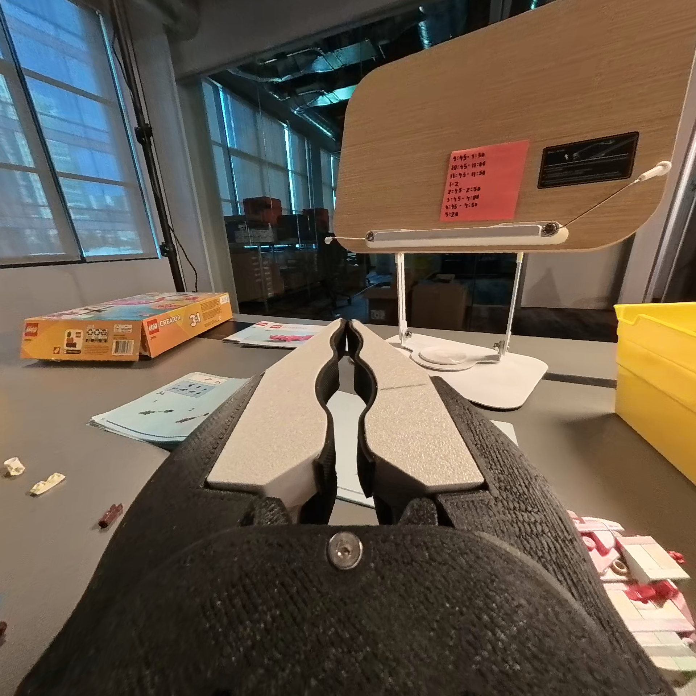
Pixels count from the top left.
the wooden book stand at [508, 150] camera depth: 0.303 meters.
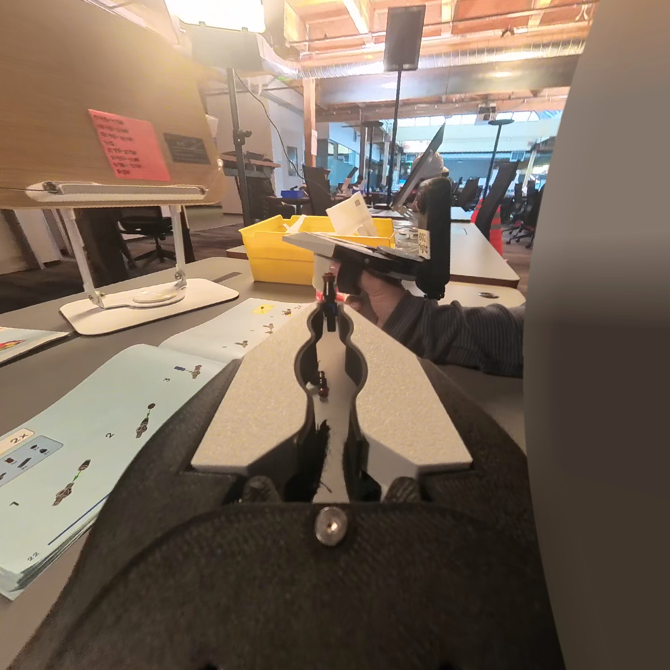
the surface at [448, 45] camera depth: 4.310 meters.
